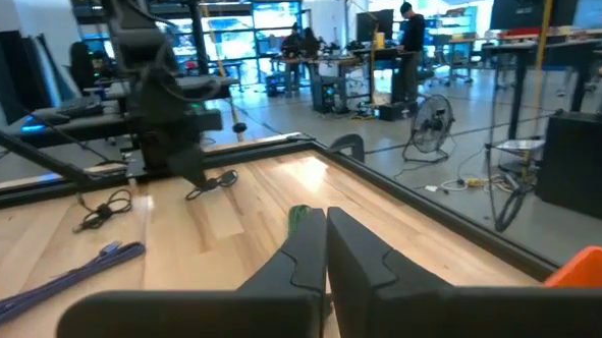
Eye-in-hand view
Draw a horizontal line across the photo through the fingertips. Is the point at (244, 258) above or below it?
In the photo, the point at (244, 258) is below the fingertips.
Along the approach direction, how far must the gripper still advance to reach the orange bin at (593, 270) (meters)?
The orange bin at (593, 270): 0.128 m.
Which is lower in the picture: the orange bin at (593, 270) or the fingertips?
The orange bin at (593, 270) is lower in the picture.
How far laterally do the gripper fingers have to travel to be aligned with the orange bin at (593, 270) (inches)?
9.3 in right, roughly.
